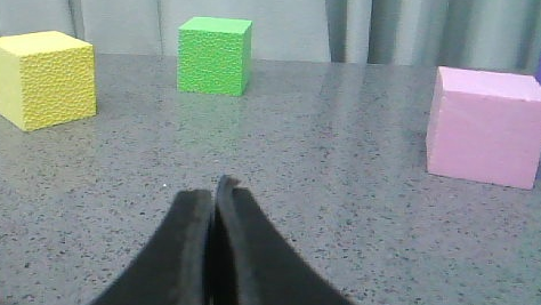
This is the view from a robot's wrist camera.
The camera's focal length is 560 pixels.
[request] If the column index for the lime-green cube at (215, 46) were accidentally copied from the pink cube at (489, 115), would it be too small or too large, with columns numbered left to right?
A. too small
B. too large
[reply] B
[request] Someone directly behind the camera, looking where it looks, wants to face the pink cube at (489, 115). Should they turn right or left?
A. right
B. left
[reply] A
